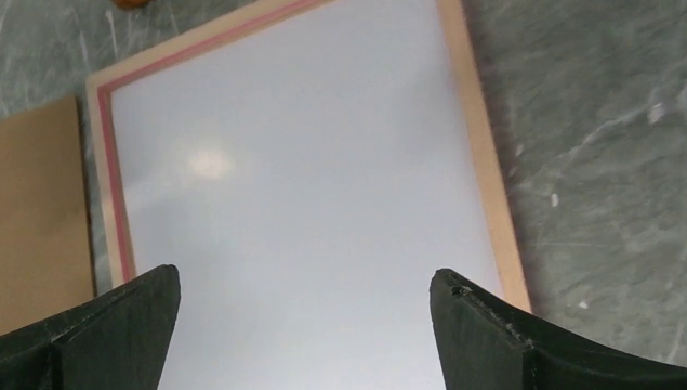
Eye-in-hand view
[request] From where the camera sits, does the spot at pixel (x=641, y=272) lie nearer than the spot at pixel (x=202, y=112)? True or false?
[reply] true
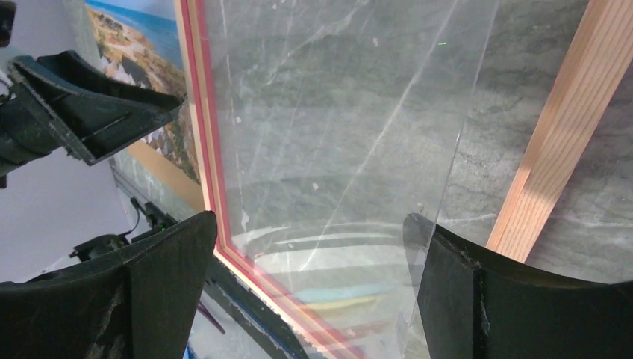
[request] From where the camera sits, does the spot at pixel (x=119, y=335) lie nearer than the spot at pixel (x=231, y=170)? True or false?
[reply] true
